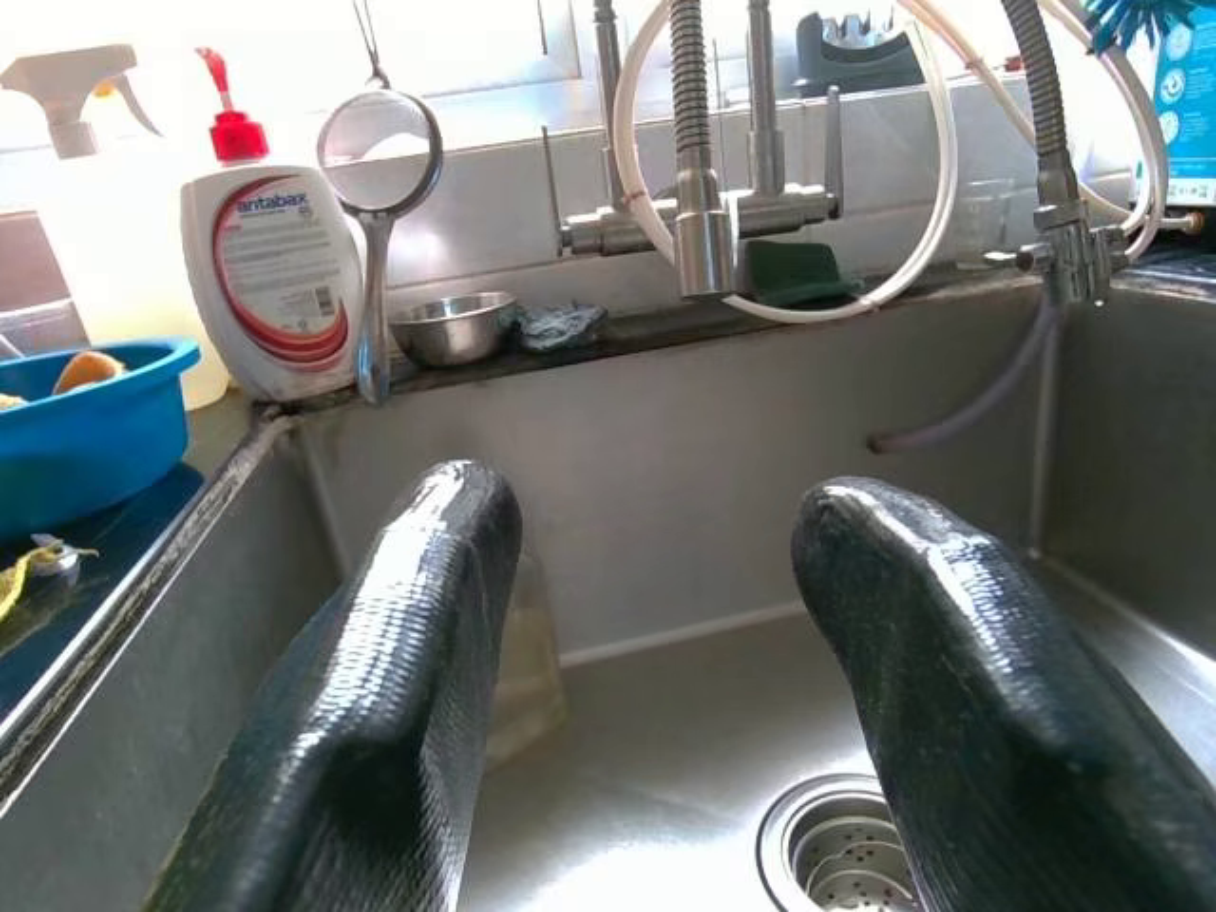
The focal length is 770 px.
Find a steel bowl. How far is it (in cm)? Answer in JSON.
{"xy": [449, 331], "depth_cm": 48.2}
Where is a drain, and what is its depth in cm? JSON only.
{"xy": [829, 850], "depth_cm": 42.2}
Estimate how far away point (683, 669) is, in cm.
57.1
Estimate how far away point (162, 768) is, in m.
0.245
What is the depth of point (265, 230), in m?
0.445
